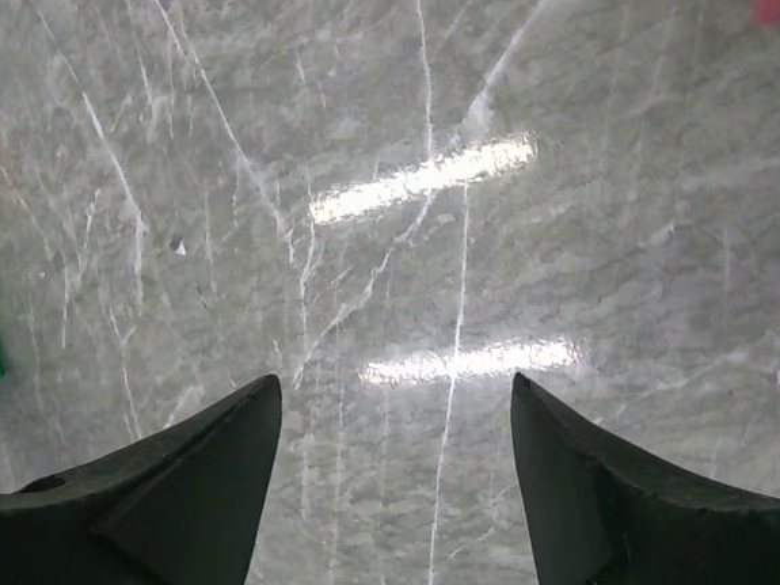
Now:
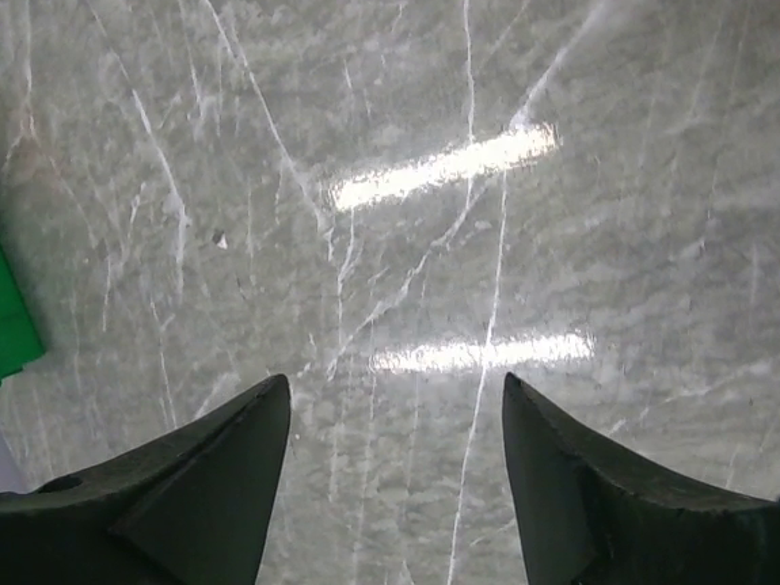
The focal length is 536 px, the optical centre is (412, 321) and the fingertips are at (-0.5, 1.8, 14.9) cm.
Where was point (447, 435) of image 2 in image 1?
[420, 442]
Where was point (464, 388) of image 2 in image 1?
[435, 391]
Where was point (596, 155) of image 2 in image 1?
[558, 139]
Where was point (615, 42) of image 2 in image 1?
[572, 20]
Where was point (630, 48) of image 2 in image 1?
[587, 26]
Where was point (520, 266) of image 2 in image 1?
[486, 260]
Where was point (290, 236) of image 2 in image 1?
[250, 239]
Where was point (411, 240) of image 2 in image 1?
[373, 238]
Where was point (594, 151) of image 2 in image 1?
[556, 135]
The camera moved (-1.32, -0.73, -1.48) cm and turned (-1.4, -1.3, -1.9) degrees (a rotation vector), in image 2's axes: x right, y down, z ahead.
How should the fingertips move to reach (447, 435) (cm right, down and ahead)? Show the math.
Match in image 1: (420, 442)
Lens distortion: small
Without the rotation = (420, 442) rotated by (1.4, 1.3, 1.9) degrees = (428, 429)
Parallax in x = 428 - 447 = -19 px
Pixels from centre = 428 - 412 = 16 px
Depth = (focal length * move right - pixels from centre * move ahead) / parallax = (536 * (-1.32) - 16 * (-1.48)) / (-19) = (-707.52 - (-23.68)) / (-19) = -683.84 / (-19) = 36.0 cm
Right of the camera = (x - centre x) * depth / focal length = (447 - 412) * 36.0 / 536 = 2.4 cm
Down from the camera = (y - centre y) * depth / focal length = (435 - 321) * 36.0 / 536 = 7.7 cm
From the fingertips = (right, down, depth) - fingertips = (2.4, 7.7, 36.0) - (-0.5, 1.8, 14.9) = (2.9, 5.9, 21.1) cm
If I closed now, would that point be between the fingertips? no
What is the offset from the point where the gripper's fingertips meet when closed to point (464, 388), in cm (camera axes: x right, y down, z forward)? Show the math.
Match in image 1: (435, 391)
Lens distortion: small
Without the rotation = (435, 391) rotated by (1.4, 1.3, 1.9) degrees = (445, 379)
Parallax in x = 445 - 464 = -19 px
Pixels from centre = 445 - 412 = 33 px
Depth = (focal length * move right - pixels from centre * move ahead) / parallax = (536 * (-1.32) - 33 * (-1.48)) / (-19) = (-707.52 - (-48.84)) / (-19) = -658.68 / (-19) = 34.7 cm
Right of the camera = (x - centre x) * depth / focal length = (464 - 412) * 34.7 / 536 = 3.4 cm
Down from the camera = (y - centre y) * depth / focal length = (388 - 321) * 34.7 / 536 = 4.3 cm
From the fingertips = (right, down, depth) - fingertips = (3.4, 4.3, 34.7) - (-0.5, 1.8, 14.9) = (3.9, 2.5, 19.8) cm
If I closed now, would that point be between the fingertips? no
